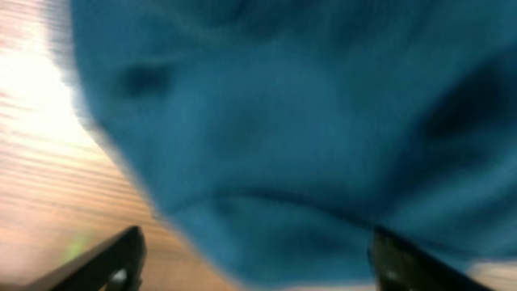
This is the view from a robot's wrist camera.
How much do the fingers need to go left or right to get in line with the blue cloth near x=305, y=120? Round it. right 1 inch
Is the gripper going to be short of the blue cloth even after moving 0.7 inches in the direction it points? yep
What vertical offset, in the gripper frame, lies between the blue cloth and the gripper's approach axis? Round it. up 1 inch
